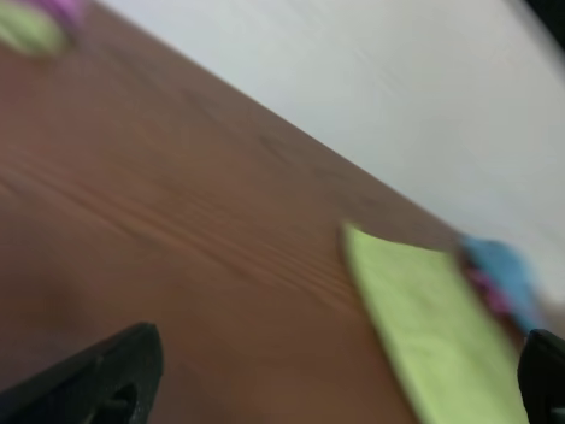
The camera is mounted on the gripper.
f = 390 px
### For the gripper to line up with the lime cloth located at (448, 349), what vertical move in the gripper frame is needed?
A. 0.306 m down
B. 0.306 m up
A

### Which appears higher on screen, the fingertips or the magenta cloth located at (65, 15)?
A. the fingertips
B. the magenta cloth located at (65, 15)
B

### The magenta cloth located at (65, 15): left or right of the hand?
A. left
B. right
A

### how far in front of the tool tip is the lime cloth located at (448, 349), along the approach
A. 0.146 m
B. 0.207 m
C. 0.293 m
C

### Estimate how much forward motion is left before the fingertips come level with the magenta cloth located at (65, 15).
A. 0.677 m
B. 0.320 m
B

